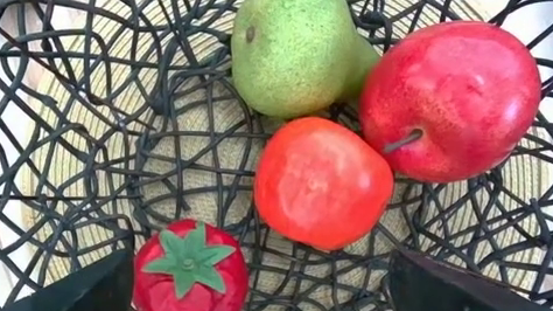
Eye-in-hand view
Fingertips to the basket at <84, 142>: how far? Answer: 16.3cm
